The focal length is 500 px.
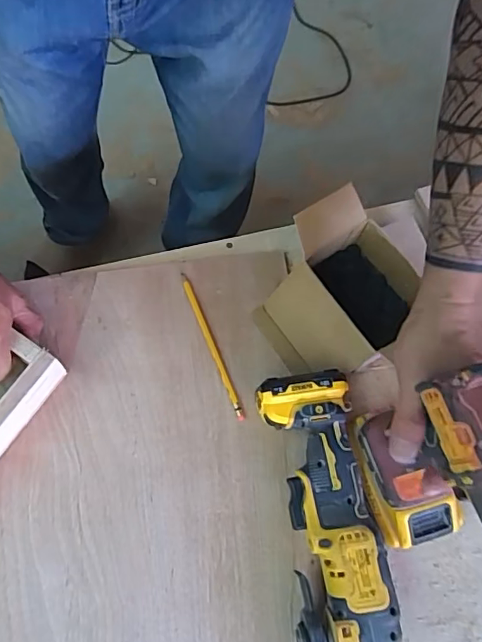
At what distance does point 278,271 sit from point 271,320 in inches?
2.65

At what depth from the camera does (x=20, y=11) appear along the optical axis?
0.51 m

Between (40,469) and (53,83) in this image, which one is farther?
(53,83)

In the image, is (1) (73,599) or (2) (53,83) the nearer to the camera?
(1) (73,599)

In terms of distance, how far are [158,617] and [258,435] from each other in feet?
0.65

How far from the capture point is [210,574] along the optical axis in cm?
48.4

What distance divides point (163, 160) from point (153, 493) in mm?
949

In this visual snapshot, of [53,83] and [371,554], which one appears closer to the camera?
[371,554]

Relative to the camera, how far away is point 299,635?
1.480ft

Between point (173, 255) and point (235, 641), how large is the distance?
0.41 meters

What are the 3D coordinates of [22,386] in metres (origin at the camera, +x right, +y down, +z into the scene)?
(-0.222, 0.066, 0.478)

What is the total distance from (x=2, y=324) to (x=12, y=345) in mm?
24

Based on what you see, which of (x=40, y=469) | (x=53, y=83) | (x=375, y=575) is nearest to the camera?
(x=375, y=575)

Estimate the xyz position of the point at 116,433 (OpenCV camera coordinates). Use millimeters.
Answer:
(-137, 121, 520)

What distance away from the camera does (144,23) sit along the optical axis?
21.27 inches

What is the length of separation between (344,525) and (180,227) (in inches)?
23.80

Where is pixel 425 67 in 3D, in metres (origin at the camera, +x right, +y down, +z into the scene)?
(0.469, -0.669, 1.417)

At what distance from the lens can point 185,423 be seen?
533 millimetres

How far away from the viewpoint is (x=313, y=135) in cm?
133.7

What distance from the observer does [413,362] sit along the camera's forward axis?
1.338ft

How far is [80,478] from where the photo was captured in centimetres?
50.1

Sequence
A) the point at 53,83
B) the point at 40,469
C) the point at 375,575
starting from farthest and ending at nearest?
the point at 53,83 > the point at 40,469 > the point at 375,575

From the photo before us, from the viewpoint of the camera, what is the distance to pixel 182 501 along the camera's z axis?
1.657ft
